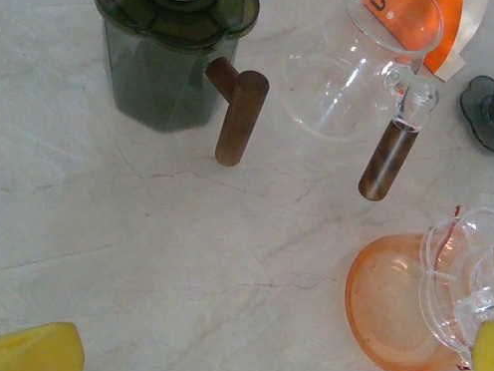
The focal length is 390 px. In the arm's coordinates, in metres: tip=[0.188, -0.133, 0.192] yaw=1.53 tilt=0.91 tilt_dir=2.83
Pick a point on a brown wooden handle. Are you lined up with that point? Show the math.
Brown wooden handle: pixel (245, 89)
Spot straight below the gripper: (185, 358)
Error right in the picture: about 0.010 m
Error up in the picture: about 0.139 m
Picture right, in the arm's axes = (cos(yaw), sin(yaw)) = (cos(1.53), sin(1.53)) = (0.041, 0.999)
Picture up, in the arm's axes = (-sin(yaw), cos(yaw)) = (-0.999, 0.041)
Move = error right * picture right + error up * picture up = 0.010 * (0.041, 0.999) + 0.139 * (-0.999, 0.041) = (-0.138, 0.016) m
New position = tip + move = (0.188, -0.133) + (-0.138, 0.016) = (0.050, -0.117) m
Distance to move = sqrt((-0.138)^2 + 0.016^2) = 0.139 m
Lined up (within 0.02 m)? 0.139 >= 0.02, so no
